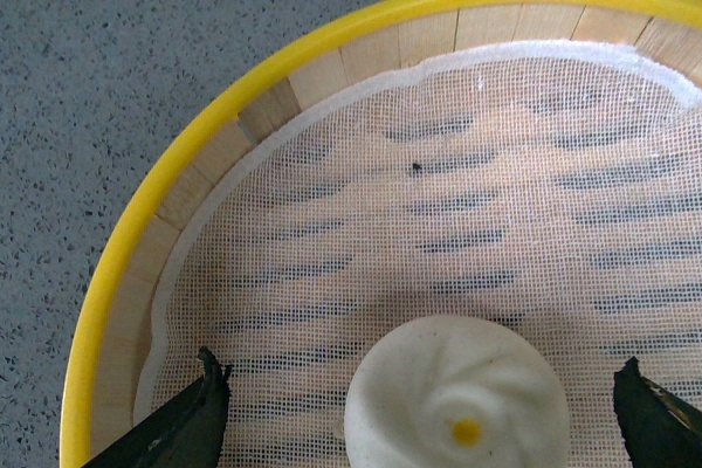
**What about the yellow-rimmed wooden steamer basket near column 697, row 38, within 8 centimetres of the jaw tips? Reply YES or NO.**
NO

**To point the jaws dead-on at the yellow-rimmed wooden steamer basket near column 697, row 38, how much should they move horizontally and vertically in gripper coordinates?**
right 7.7 centimetres / up 6.5 centimetres

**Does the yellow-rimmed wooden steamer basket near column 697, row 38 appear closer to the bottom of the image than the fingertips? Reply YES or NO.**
NO

